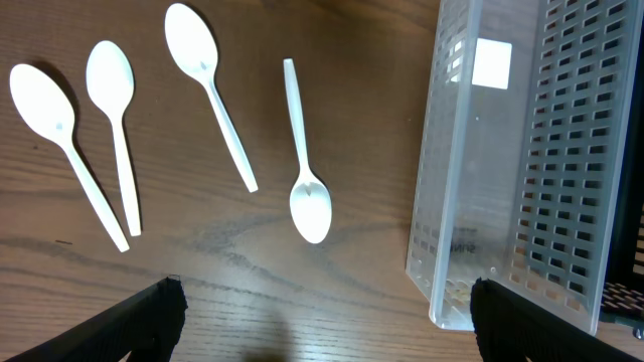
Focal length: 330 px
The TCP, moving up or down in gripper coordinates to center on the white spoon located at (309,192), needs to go 0.069 m down.
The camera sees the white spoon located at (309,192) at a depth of 0.301 m.
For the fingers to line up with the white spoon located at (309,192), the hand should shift 0.014 m left.
